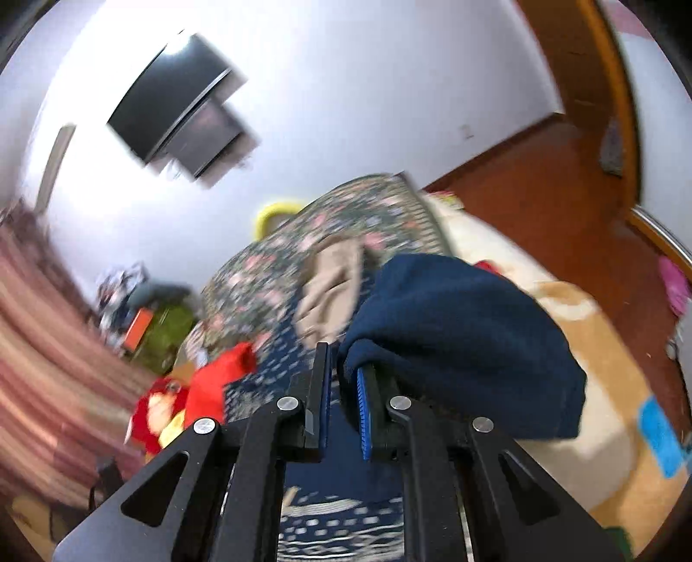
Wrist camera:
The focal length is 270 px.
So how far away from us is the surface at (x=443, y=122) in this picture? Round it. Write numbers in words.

one hundred twenty-five centimetres

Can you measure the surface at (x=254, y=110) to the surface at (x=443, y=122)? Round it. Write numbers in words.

one hundred six centimetres

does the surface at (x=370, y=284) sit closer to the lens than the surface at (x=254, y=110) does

yep

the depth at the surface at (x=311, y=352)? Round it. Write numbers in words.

forty-four centimetres

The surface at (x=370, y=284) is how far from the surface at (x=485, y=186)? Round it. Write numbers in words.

one hundred twenty-six centimetres

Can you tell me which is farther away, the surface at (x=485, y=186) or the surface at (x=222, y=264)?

the surface at (x=222, y=264)

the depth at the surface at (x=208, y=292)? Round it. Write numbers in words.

eighty-two centimetres

